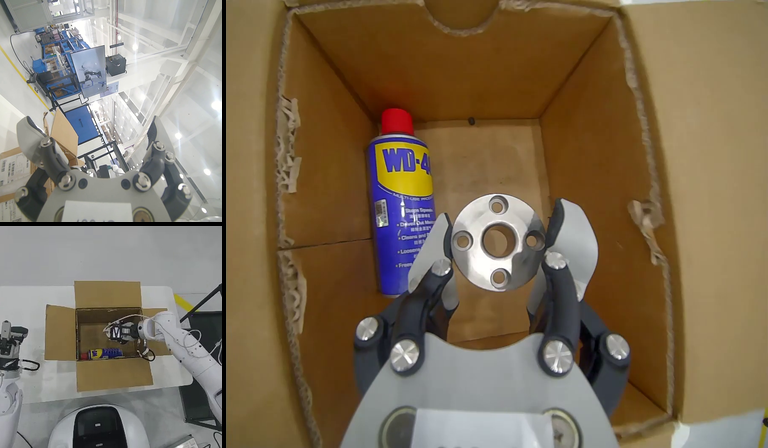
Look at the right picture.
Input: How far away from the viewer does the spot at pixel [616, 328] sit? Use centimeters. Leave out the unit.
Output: 17.1
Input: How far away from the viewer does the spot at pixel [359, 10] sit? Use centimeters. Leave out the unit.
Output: 11.7
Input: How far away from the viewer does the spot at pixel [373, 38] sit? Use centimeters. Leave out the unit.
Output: 13.9
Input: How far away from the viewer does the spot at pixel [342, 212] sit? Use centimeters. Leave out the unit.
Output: 15.7
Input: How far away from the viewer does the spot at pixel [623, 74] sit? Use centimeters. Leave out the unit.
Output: 13.7
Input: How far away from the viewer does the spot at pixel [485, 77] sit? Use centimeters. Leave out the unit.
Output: 19.4
